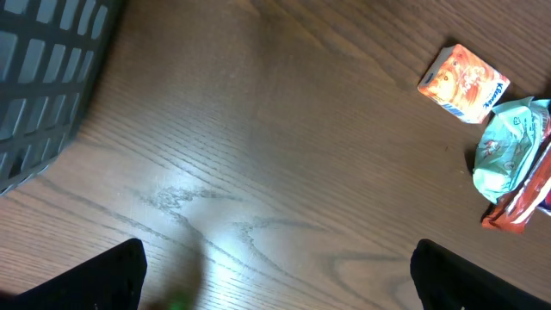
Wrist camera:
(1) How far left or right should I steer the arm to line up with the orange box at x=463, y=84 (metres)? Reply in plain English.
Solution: 0.190 m to the right, more or less.
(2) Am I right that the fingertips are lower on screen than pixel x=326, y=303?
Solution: No.
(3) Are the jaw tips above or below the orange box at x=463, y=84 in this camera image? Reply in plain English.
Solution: In the camera image, the jaw tips are below the orange box at x=463, y=84.
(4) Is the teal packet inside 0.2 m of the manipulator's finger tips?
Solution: no
